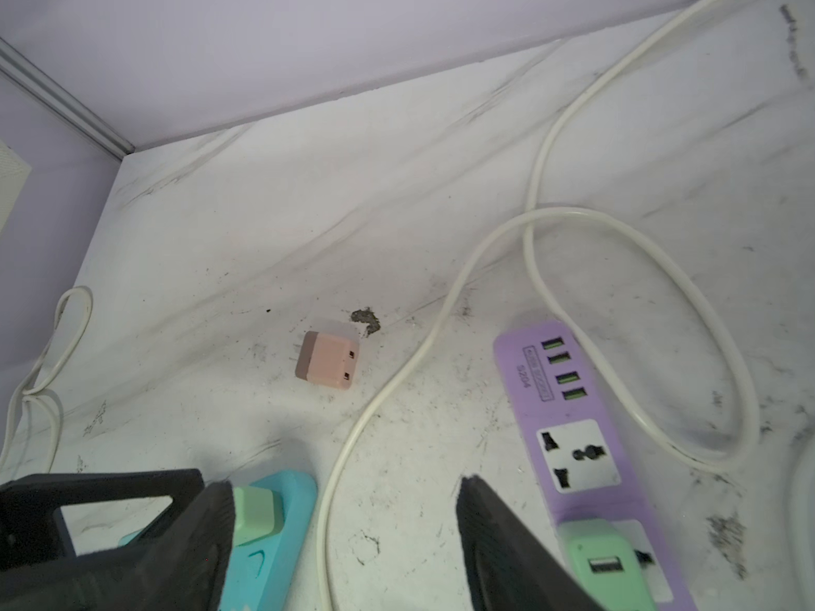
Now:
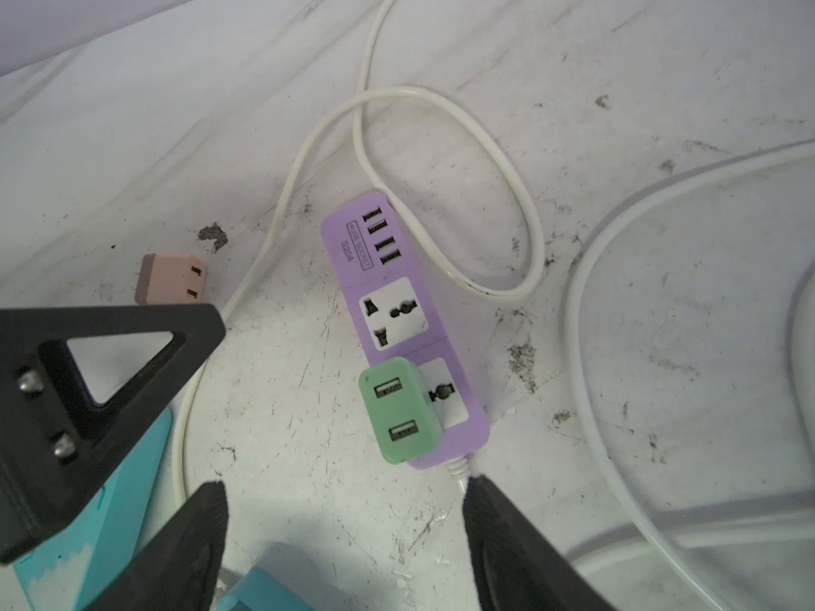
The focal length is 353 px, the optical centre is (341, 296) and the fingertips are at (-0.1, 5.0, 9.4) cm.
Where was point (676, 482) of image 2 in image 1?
out of view
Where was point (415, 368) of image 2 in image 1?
[627, 542]
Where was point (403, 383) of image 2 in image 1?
[624, 565]
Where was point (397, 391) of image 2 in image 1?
[617, 572]
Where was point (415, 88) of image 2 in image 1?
[596, 212]
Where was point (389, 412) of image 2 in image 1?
[608, 595]
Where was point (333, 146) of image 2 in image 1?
[497, 254]
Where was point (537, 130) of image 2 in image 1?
[745, 276]
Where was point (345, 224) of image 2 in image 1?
[521, 347]
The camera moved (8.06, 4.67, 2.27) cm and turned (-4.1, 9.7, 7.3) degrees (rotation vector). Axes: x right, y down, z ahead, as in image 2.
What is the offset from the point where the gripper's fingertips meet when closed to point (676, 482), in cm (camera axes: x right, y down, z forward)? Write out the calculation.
In image 1: out of view, so can't triangulate
Estimated depth ≈ 18.0 cm
Right of the camera ≈ 17.2 cm
Down from the camera ≈ 8.9 cm
From the fingertips = (right, down, depth) - fingertips = (17.2, 8.9, 18.0) - (-0.1, 5.0, 9.4) = (17.3, 3.9, 8.6) cm
Between the fingers? no
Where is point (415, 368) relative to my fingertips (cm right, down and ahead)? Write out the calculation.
In image 1: (627, 542)
Lens distortion: small
With the camera's turn undone = (627, 542) rotated by (4.1, -9.7, -7.3) degrees = (553, 453)
Disparity in x = 553 - 415 = 138 px
Pixels from centre = 553 - 341 = 212 px
Depth = (focal length · move right - pixels from centre · move ahead) / disparity = (353 · 8.06 - 212 · 2.27) / 138 = (2845.18 - 481.24) / 138 = 2363.94 / 138 = 17.1 cm
Right of the camera ≈ 3.6 cm
Down from the camera ≈ 3.3 cm
From the fingertips = (right, down, depth) - fingertips = (3.6, 3.3, 17.1) - (-0.1, 5.0, 9.4) = (3.7, -1.7, 7.7) cm
Between the fingers? no
